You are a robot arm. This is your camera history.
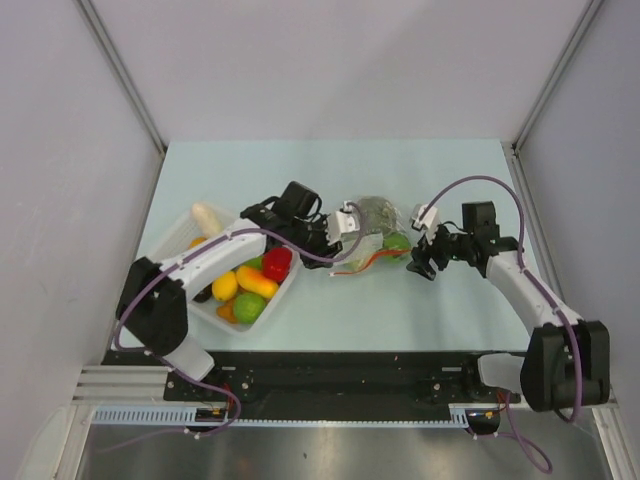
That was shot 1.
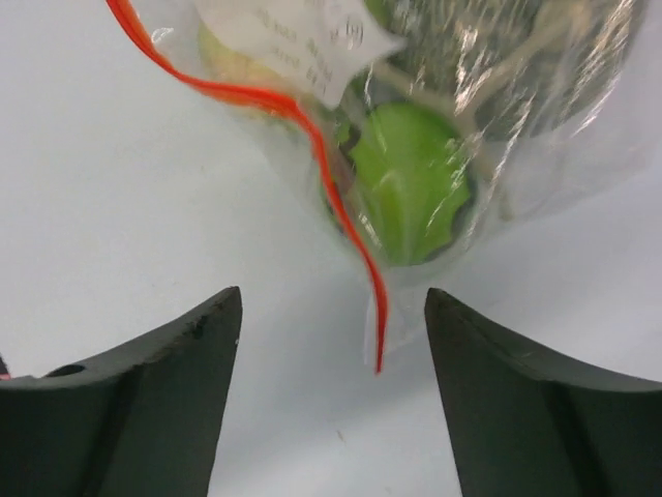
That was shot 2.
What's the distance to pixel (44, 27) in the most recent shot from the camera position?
27 centimeters.
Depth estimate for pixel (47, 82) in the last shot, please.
26 centimeters.
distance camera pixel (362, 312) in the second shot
27 centimeters.
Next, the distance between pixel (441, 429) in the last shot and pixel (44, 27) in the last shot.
37 centimeters.
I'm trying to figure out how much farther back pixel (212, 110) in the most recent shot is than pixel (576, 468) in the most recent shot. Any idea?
21 centimeters.
